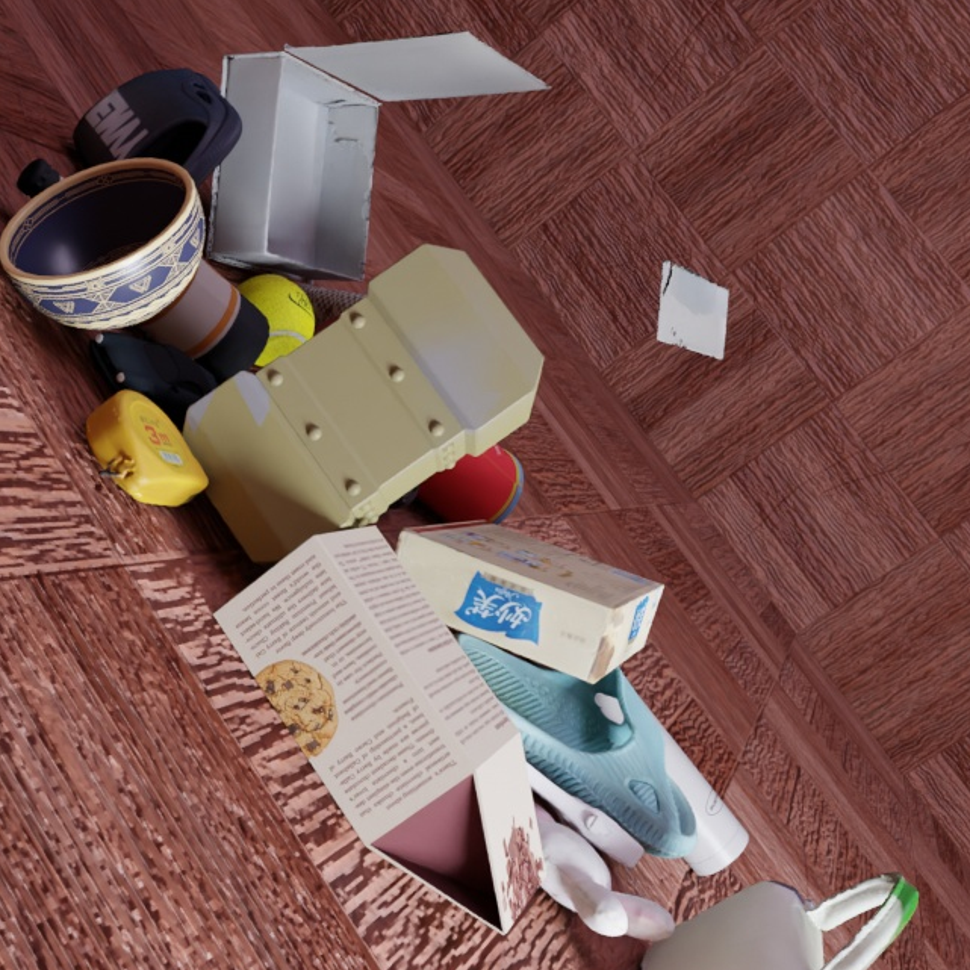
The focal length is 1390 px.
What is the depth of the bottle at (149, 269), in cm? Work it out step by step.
Opposite edges: (0, 236), (267, 332)
Physical size across the line of sight ≈ 17.5 cm
Size in the image = sqrt((267 - 0)^2 + (332 - 236)^2) = 284 px
Depth = focal length * physical size / size in the image = 1390 * 17.5 / 284 = 85.7 cm
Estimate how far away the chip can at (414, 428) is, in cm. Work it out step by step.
Opposite edges: (312, 457), (522, 330)
Physical size across the line of sight ≈ 19.3 cm
Size in the image = sqrt((522 - 312)^2 + (457 - 330)^2) = 245 px
Depth = focal length * physical size / size in the image = 1390 * 19.3 / 245 = 109.5 cm
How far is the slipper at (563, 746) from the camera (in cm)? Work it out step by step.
Opposite edges: (459, 639), (692, 850)
Physical size across the line of sight ≈ 21.5 cm
Size in the image = sqrt((692 - 459)^2 + (850 - 639)^2) = 314 px
Depth = focal length * physical size / size in the image = 1390 * 21.5 / 314 = 95.2 cm
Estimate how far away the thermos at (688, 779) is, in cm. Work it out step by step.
Opposite edges: (593, 703), (747, 832)
Physical size across the line of sight ≈ 15.9 cm
Size in the image = sqrt((747 - 593)^2 + (832 - 703)^2) = 201 px
Depth = focal length * physical size / size in the image = 1390 * 15.9 / 201 = 110.0 cm
